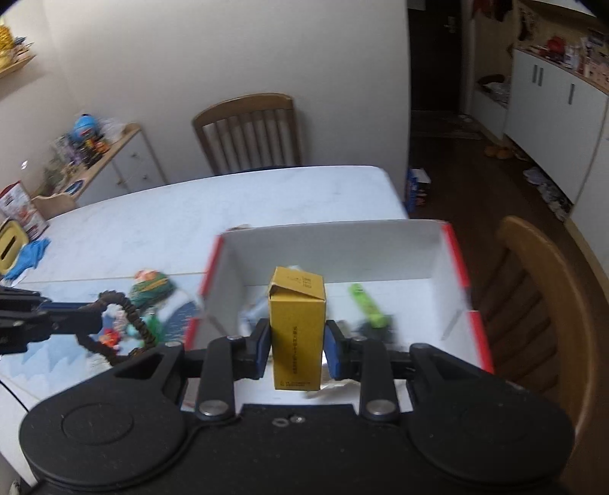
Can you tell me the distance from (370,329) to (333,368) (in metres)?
0.23

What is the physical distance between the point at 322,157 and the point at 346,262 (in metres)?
1.10

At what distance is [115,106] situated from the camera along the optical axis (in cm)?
104.6

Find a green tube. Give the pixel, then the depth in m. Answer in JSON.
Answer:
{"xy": [366, 305], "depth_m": 0.337}

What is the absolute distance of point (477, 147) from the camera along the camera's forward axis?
2002mm

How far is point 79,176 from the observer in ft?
2.98

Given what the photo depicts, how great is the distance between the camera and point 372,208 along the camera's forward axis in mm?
500

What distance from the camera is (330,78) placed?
3.388ft

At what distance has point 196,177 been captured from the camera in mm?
1421

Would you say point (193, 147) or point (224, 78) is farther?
point (193, 147)

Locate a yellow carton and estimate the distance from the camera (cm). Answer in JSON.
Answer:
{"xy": [297, 331], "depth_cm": 13.3}

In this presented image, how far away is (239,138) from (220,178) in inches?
26.13

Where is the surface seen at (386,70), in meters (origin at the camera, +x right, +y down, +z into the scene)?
(0.375, -0.819, 0.985)

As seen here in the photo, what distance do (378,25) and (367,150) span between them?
2.076 ft

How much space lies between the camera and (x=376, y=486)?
0.118 feet

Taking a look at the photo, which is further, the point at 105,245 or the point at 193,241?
the point at 105,245

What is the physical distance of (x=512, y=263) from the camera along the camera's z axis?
1.17 m

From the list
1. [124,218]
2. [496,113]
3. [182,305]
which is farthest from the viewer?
[496,113]

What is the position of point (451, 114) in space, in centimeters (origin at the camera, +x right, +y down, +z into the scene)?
(159.6, -153.5, 237.9)
